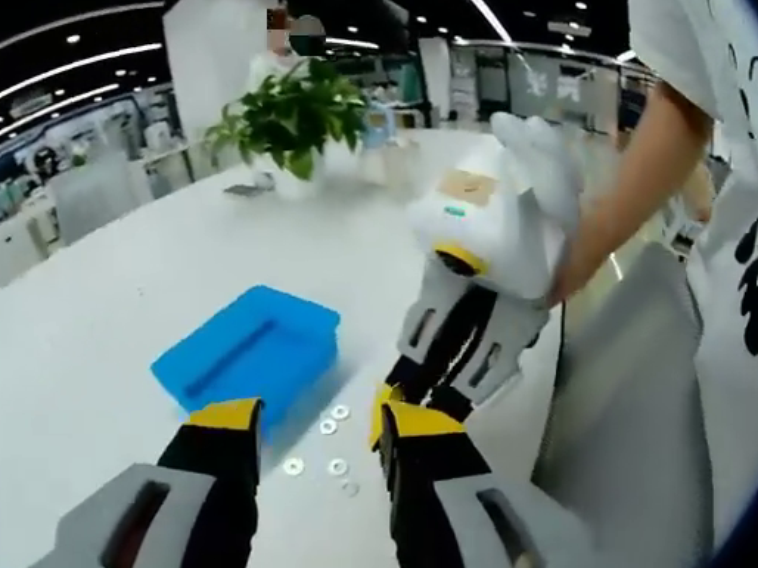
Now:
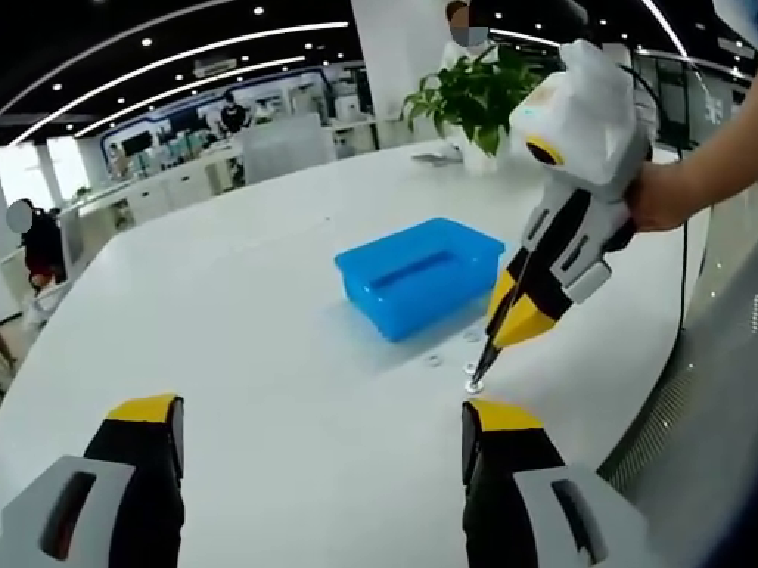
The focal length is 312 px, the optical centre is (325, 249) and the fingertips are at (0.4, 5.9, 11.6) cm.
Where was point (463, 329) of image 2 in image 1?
[315, 421]
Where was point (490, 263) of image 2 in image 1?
[325, 336]
